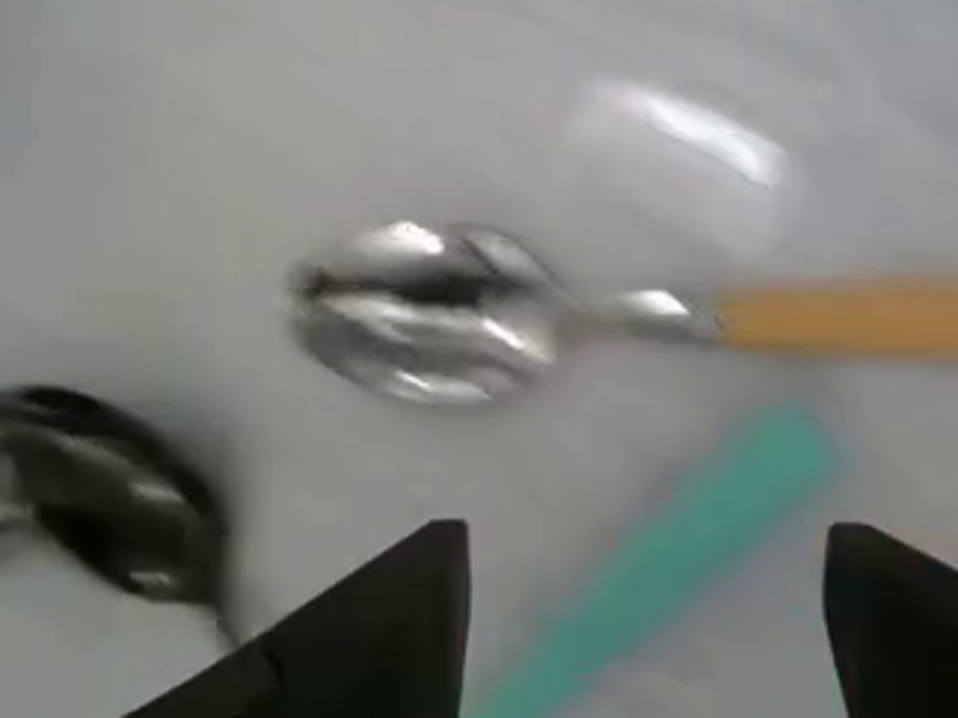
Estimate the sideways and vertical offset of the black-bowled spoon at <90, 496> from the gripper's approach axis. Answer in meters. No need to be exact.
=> It's 0.13 m to the left and 0.06 m down in the gripper's frame.
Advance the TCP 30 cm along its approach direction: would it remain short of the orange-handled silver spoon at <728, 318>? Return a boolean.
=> False
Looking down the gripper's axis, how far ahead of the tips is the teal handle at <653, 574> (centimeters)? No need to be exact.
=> Estimated 10 cm.
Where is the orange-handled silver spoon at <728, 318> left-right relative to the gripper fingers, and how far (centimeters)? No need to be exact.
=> From here, 3 cm to the right.
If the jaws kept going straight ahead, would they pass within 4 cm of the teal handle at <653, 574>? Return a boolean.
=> False
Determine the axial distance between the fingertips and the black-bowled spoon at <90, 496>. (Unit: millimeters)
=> Looks like 126 mm.
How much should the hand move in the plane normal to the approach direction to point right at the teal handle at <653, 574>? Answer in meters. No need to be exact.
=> To line the gripper up with the teal handle at <653, 574> in its own frame, it should move 0.01 m to the right and 0.06 m down.
